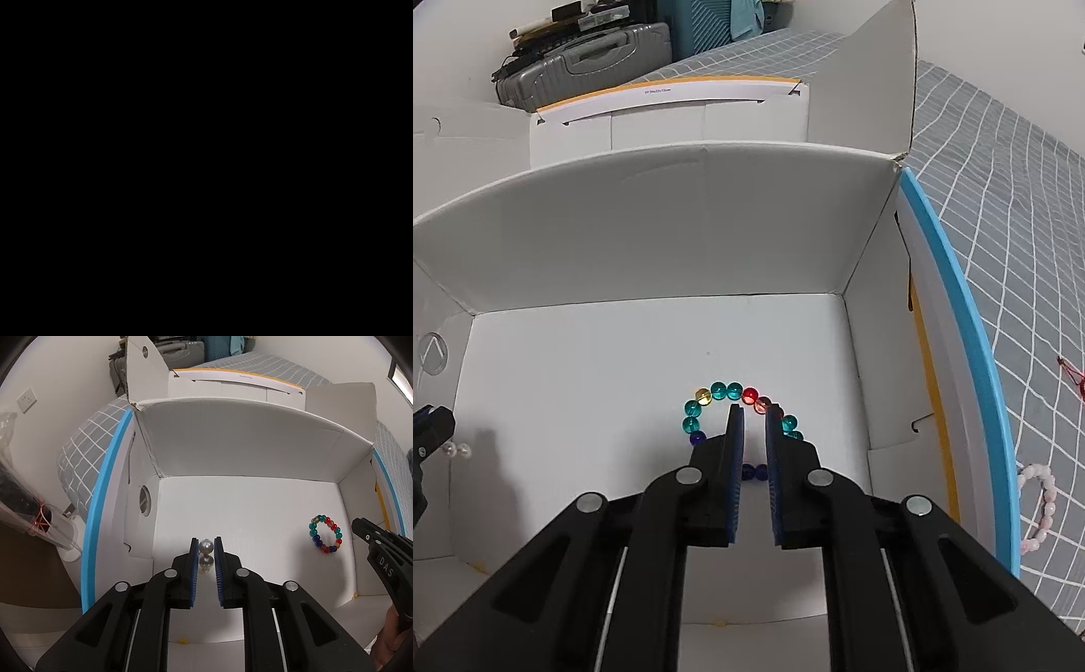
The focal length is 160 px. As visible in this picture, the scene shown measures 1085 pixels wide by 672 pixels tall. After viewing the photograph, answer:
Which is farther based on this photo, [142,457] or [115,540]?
[142,457]

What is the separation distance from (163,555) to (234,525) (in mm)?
94

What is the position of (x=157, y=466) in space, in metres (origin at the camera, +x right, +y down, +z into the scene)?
(-0.062, -0.051, 0.197)

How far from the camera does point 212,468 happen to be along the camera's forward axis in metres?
0.21

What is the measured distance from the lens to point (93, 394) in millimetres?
493

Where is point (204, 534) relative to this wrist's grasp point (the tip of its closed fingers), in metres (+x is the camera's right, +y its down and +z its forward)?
(-0.002, 0.000, 0.060)

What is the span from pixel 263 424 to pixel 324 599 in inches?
9.69

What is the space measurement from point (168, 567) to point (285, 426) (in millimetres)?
206

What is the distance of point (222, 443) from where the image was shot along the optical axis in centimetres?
16.7

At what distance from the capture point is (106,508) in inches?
3.30

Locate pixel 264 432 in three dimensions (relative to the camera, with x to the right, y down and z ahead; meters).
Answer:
(0.063, -0.078, 0.148)

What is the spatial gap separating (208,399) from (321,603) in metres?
0.29

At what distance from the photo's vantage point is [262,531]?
0.633ft

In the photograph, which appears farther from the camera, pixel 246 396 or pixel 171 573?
pixel 246 396

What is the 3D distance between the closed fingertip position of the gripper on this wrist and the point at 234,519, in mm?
80

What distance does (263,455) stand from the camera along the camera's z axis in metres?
0.18

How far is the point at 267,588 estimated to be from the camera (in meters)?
0.06

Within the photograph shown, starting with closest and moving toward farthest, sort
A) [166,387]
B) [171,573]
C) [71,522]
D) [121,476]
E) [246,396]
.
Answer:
[171,573] → [121,476] → [166,387] → [246,396] → [71,522]

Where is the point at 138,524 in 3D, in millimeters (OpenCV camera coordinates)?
(-64, 17, 141)

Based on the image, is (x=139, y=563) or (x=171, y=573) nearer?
(x=171, y=573)

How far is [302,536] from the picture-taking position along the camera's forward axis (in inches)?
7.46

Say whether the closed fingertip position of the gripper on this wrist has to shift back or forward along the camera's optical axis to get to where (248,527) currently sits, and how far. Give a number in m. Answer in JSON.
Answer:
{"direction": "forward", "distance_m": 0.065}

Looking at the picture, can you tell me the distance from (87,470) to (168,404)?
223 millimetres

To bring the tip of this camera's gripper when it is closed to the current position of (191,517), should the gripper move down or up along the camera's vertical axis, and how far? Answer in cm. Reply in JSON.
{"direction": "up", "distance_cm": 2.0}

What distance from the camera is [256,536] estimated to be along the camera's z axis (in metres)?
0.19

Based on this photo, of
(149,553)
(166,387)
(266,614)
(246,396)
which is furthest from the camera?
(246,396)

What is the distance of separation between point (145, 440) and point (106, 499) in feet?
0.31
